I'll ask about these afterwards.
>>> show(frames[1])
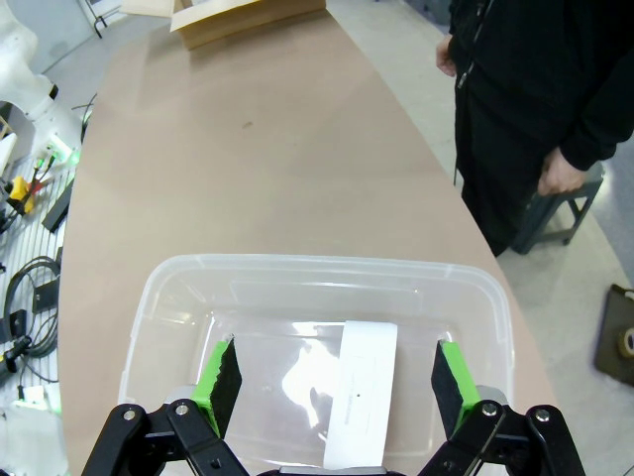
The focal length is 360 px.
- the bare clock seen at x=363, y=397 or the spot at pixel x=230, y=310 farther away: The spot at pixel x=230, y=310.
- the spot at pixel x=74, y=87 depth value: 265.6 cm.
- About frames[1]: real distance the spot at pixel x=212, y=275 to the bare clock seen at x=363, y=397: 18.0 cm.
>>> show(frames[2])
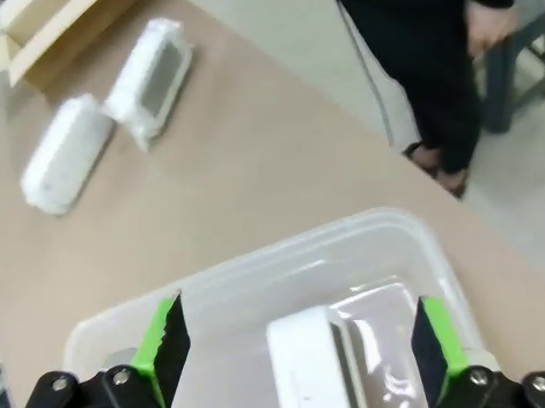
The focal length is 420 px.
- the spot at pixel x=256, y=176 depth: 46.5 cm.
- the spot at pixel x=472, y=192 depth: 123.5 cm.
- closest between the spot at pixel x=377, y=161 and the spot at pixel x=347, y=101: The spot at pixel x=377, y=161.
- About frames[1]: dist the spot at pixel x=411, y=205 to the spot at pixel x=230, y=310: 25.4 cm.
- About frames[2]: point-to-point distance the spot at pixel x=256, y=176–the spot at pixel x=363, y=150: 12.2 cm.
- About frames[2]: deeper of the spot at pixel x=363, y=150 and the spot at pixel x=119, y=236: The spot at pixel x=119, y=236.
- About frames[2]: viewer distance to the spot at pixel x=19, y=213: 63.3 cm.
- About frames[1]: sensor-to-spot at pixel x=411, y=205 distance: 43.8 cm.
